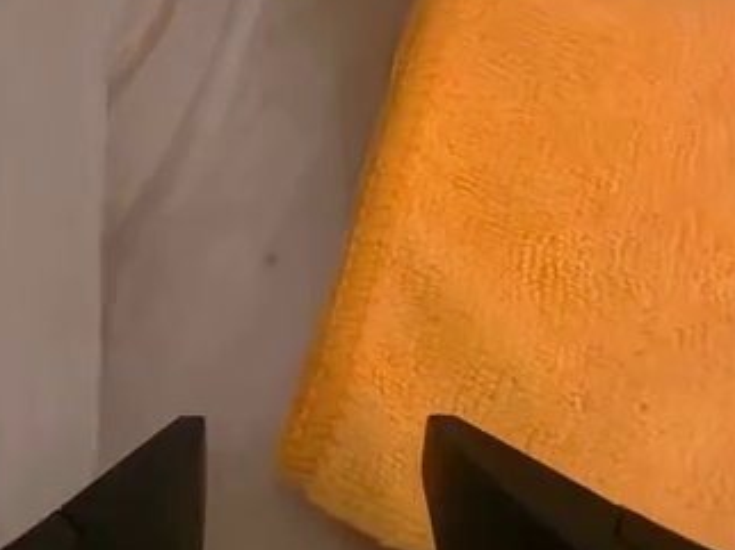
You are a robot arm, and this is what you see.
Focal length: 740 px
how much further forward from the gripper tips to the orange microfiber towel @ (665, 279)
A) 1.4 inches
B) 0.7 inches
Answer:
A)
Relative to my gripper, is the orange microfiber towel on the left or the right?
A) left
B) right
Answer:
B)
